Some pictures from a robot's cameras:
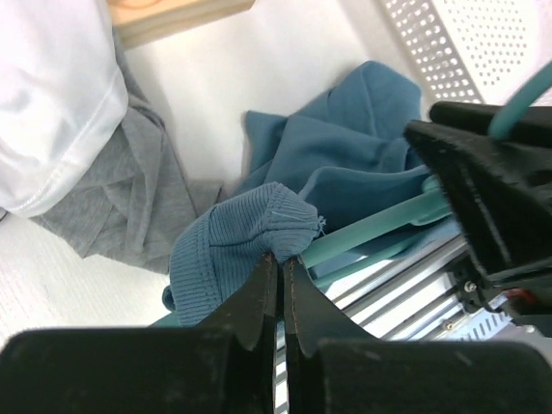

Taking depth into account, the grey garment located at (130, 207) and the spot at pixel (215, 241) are 18.7 cm apart.
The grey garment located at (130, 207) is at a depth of 31.0 cm.
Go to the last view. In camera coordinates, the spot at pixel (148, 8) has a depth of 28.8 cm.
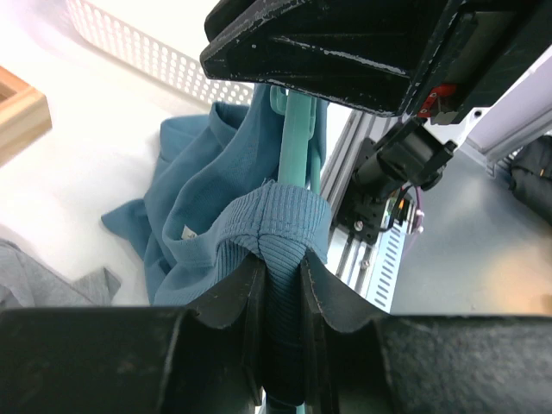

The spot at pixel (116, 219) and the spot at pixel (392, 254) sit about 36.6 cm from each other.
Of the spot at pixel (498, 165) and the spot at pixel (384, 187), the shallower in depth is the spot at pixel (384, 187).
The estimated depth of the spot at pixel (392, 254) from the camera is 49.0 cm.
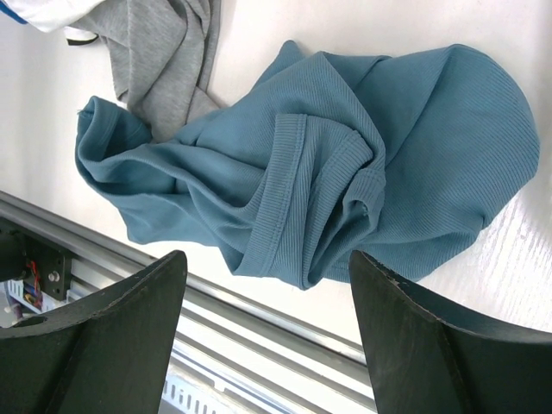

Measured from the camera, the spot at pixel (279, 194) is 20.5 cm away.
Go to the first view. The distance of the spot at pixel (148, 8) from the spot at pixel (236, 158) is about 14.2 cm.
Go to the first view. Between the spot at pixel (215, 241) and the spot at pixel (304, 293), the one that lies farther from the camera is the spot at pixel (215, 241).
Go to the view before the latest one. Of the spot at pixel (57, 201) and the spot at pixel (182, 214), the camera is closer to the spot at pixel (182, 214).
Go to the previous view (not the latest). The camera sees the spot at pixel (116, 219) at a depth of 33.5 cm.
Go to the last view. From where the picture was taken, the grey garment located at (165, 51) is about 27.0 cm away.
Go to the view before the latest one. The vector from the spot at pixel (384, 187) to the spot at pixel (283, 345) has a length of 40.7 cm.
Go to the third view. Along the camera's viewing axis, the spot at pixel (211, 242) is 29.3 cm out.
